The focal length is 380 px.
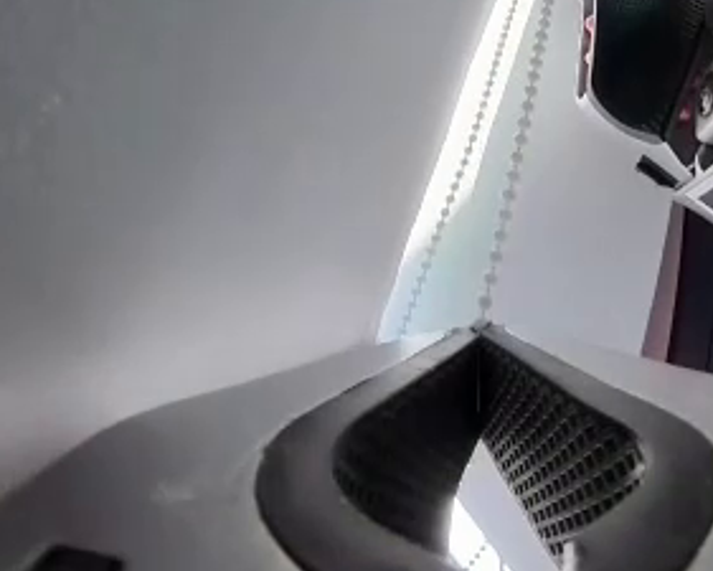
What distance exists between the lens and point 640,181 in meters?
0.196

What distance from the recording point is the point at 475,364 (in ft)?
0.357

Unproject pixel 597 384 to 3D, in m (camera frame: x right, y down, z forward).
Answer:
(0.049, 0.025, 0.075)

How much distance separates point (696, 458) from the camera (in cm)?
4.9

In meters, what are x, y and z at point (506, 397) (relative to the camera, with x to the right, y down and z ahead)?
(0.038, 0.031, 0.101)

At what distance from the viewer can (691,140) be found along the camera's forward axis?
9.9cm

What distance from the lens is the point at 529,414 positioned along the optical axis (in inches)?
3.60

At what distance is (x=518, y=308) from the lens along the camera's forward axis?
221 millimetres

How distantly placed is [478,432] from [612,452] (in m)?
0.054

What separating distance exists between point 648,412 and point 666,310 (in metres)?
0.267

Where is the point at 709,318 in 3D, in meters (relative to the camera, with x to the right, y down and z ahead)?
(0.283, 0.053, 0.248)

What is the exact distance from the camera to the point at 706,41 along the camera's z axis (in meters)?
0.082

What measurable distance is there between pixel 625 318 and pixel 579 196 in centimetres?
8.2

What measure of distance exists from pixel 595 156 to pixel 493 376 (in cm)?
18.3

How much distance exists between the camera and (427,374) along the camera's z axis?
0.315ft

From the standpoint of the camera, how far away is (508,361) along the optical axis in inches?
3.81
